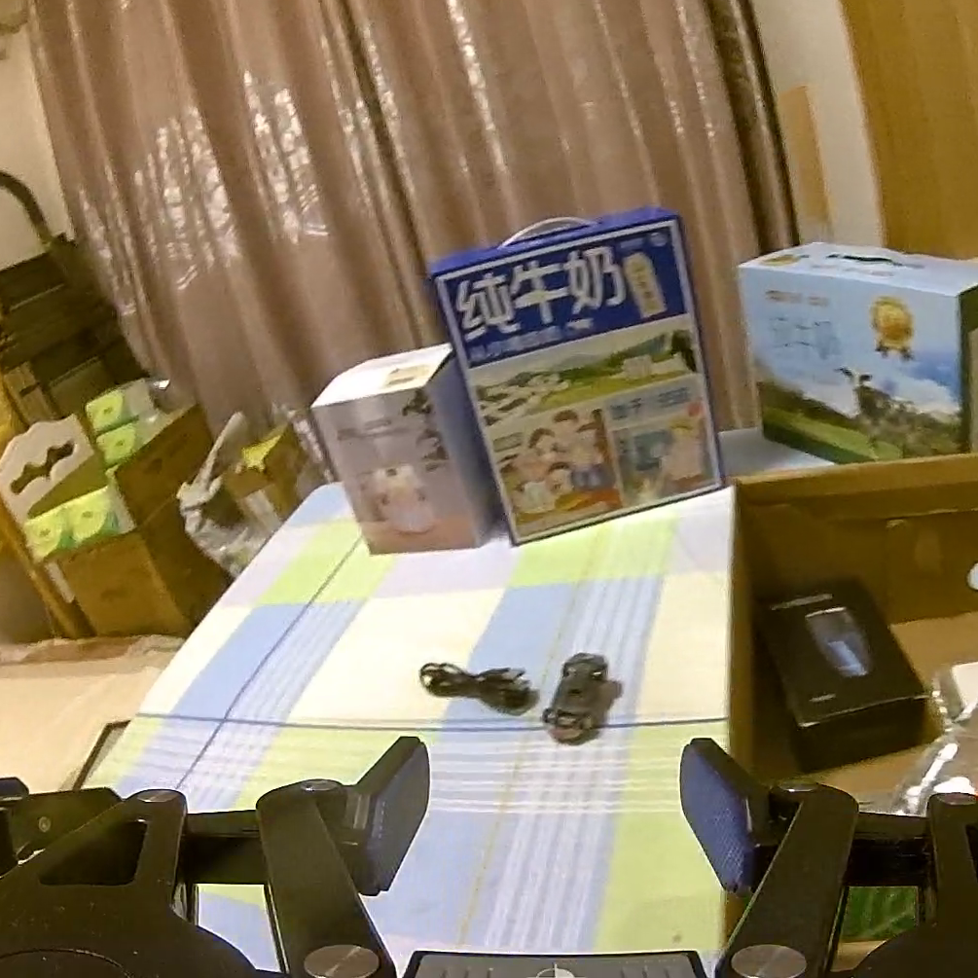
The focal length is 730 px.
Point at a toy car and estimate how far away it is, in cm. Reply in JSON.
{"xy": [585, 689], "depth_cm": 49.2}
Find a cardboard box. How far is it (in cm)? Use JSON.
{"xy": [883, 355], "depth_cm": 57.6}
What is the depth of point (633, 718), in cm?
48.6
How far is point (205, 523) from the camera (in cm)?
129.3
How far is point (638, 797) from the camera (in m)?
0.427
